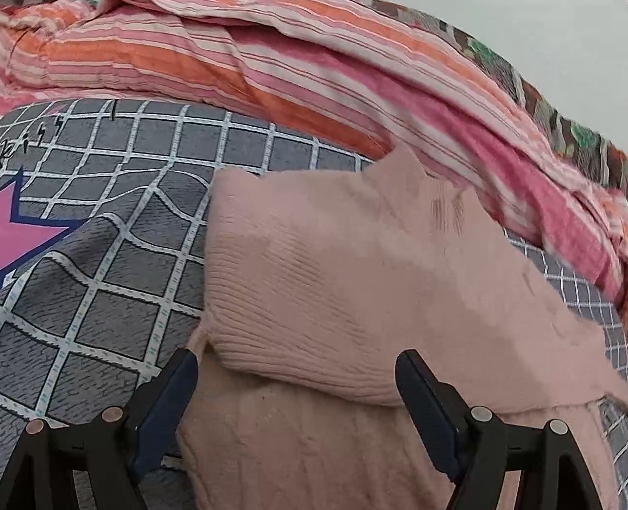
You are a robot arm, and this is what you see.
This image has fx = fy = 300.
Operator: Is pixel [487, 274] further away from the camera than pixel [223, 353]?
Options: Yes | No
Robot: Yes
Operator: Is pixel [498, 391] further away from the camera than pixel [88, 315]?
Options: Yes | No
Robot: Yes
Operator: Is pixel [415, 320] further away from the camera than pixel [299, 19]?
Options: No | Yes
Robot: No
Operator: Give the depth of pixel [147, 122] relative to the camera.
Options: 31.6 centimetres | 44.9 centimetres | 15.6 centimetres | 22.2 centimetres
Robot: 22.2 centimetres
